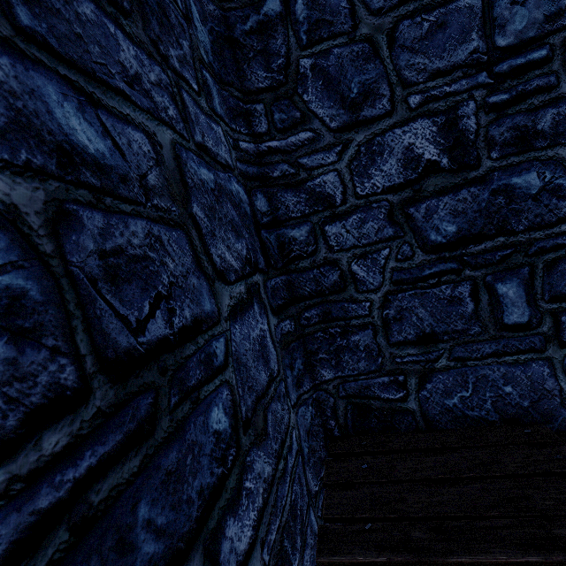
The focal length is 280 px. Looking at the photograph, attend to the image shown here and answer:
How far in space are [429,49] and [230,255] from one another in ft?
8.20

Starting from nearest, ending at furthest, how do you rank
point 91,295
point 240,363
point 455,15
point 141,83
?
1. point 91,295
2. point 141,83
3. point 240,363
4. point 455,15

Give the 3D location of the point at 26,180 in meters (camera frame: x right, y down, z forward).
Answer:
(-0.66, -0.26, 0.73)

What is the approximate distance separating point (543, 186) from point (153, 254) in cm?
306

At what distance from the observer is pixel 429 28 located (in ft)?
7.93

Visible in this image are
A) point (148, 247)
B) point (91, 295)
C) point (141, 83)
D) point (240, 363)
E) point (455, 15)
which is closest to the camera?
point (91, 295)

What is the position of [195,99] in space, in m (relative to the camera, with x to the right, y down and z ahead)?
(-0.58, -1.22, 1.88)

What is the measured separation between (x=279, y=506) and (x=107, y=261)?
1.78 m

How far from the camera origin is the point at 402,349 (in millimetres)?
2793

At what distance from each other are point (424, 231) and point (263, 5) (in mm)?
2629

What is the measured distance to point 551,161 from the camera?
2.34 metres

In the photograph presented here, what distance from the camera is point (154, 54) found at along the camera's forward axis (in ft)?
4.91

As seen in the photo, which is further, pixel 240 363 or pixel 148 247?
pixel 240 363

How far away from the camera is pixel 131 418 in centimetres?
88

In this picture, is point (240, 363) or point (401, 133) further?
point (401, 133)

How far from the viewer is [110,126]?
1069 millimetres

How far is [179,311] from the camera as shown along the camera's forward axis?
1.23 metres

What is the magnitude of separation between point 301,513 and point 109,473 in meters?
1.87

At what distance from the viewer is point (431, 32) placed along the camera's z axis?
2.42 meters

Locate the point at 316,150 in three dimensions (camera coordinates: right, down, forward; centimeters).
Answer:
(32, -128, 274)

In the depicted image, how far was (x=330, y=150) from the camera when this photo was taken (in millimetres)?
2715

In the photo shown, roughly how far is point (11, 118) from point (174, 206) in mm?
665

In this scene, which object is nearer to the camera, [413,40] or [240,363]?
[240,363]
